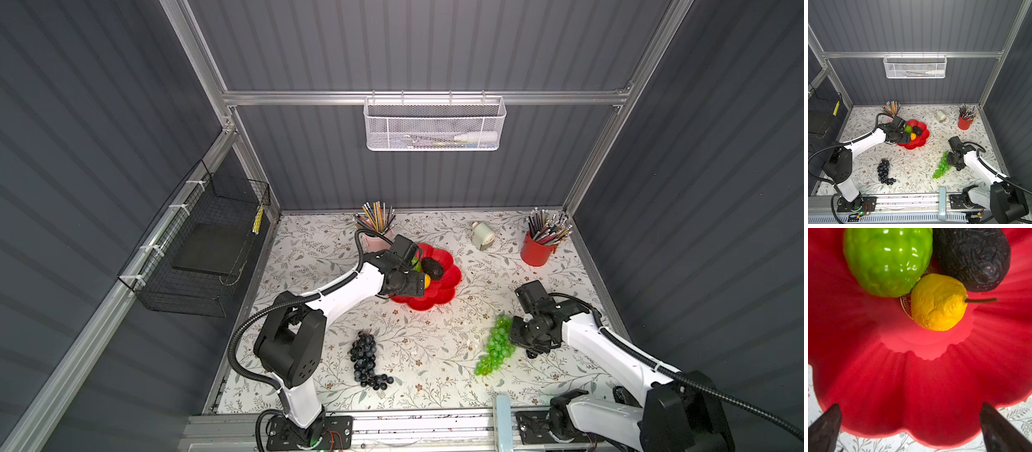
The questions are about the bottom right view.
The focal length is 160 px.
**Question:** For a straight-on approach to the yellow fruit @ (938, 302), what lateral and vertical repositioning does the gripper need first? Give it in cm. Use a full sentence.
**Answer:** For a straight-on approach to the yellow fruit @ (938, 302), shift the end effector 2.5 centimeters right and 4.5 centimeters up.

**Question:** What left/right and up/down correction puts the green ball @ (888, 241) dead ahead of the jaws? Give it in cm. Use a full sentence.
**Answer:** You point straight at the green ball @ (888, 241) after moving 1.2 centimeters left and 8.7 centimeters up.

**Question:** Tell me the sideways distance I'd have to cover to line up with the bowl @ (856, 376). Give it in cm. Use a full sentence.
**Answer:** To be in line with the bowl @ (856, 376), the fingertips should slide 4.8 centimeters left.

**Question:** What forward advance puts the fingertips level with the green ball @ (888, 241)? Give it in cm. Use a full sentence.
**Answer:** The axial distance from the jaws to the green ball @ (888, 241) is 4.7 centimeters.

